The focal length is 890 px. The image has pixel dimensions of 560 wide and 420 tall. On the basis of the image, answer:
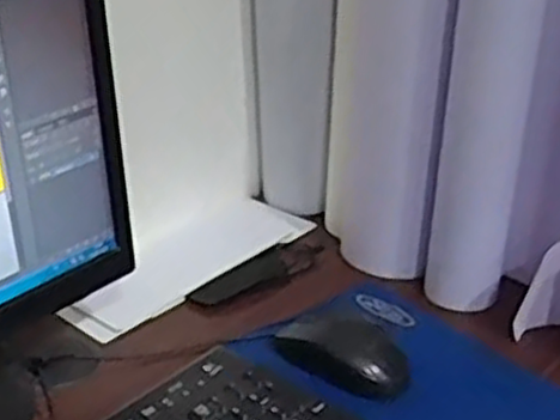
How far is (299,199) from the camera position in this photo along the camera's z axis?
93.5 centimetres

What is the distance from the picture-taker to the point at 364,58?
2.652 feet

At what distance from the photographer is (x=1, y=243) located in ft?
1.886

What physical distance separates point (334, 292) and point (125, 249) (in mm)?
243

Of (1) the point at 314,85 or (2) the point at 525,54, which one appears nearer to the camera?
(2) the point at 525,54

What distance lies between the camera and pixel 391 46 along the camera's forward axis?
2.547 feet

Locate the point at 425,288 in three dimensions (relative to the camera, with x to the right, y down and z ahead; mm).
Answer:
(129, 72, 822)

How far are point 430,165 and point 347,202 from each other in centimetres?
12.7

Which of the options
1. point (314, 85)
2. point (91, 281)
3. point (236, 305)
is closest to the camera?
point (91, 281)

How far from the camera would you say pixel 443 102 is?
750mm

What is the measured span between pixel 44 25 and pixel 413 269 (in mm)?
405

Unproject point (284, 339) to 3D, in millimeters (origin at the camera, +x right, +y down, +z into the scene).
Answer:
(3, 101, 696)

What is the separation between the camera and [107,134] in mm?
621

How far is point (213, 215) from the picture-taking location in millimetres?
1002

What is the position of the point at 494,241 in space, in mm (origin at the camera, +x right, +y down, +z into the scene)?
(183, 28, 802)

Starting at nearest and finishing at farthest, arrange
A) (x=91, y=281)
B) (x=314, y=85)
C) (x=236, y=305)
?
(x=91, y=281) < (x=236, y=305) < (x=314, y=85)

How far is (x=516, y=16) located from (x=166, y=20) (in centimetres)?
37.4

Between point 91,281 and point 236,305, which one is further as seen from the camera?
point 236,305

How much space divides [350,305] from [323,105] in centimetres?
20.3

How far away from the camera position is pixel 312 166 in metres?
0.909

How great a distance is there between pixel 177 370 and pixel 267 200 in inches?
13.29

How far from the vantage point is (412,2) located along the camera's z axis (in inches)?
29.13
